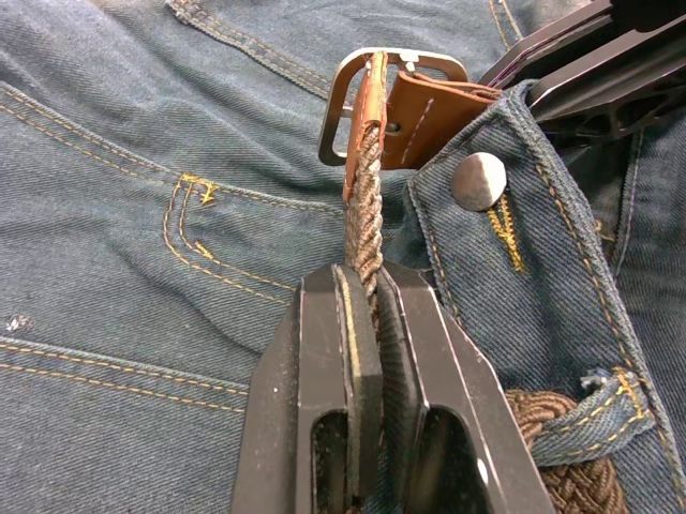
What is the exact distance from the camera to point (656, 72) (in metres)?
0.114

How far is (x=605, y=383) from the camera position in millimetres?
86

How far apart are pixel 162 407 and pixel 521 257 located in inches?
4.96

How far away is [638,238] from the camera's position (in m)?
0.165

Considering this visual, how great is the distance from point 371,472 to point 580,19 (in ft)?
0.479

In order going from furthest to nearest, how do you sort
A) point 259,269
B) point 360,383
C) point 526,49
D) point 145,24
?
1. point 145,24
2. point 259,269
3. point 526,49
4. point 360,383

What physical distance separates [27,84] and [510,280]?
0.219 metres

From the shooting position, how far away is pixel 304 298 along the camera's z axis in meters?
0.074

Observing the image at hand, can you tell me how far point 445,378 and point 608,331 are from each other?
0.052m

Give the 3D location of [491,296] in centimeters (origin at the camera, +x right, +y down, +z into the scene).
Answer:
(3.8, 1.0, 10.7)

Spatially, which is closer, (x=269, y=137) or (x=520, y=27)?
(x=269, y=137)

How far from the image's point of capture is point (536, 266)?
103mm

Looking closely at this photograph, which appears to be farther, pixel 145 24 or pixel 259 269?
pixel 145 24

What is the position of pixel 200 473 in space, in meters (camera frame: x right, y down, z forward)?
(-0.047, 0.072, 0.140)

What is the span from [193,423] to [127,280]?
0.200 feet

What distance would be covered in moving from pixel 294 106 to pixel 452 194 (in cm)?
11.2

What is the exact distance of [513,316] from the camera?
104 mm

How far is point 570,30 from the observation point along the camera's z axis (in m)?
0.133

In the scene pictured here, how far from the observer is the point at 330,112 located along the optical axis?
0.134 m

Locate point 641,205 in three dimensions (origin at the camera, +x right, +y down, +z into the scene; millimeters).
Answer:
(120, -20, 168)

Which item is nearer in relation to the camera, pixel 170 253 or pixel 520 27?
pixel 170 253

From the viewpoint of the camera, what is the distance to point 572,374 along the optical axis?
3.70 inches

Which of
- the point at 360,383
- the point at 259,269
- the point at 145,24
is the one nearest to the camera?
the point at 360,383
